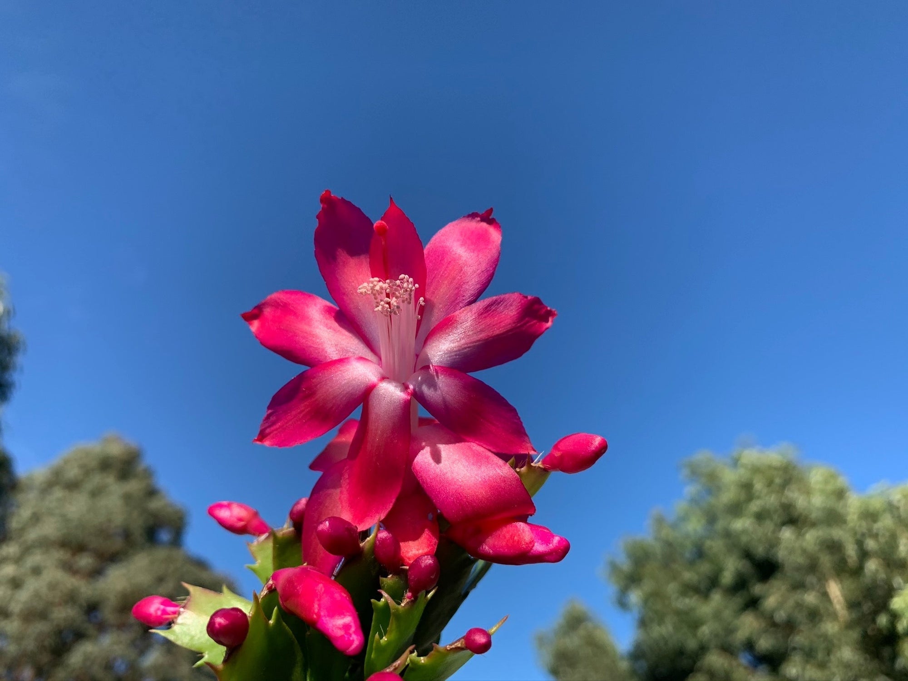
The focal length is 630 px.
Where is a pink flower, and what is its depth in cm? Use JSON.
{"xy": [392, 352], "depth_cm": 11.7}
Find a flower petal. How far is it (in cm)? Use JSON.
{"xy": [346, 260], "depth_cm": 12.1}
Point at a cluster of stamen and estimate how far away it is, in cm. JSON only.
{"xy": [396, 321], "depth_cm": 11.8}
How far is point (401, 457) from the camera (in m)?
0.102
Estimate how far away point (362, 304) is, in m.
0.121
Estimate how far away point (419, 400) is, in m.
0.108
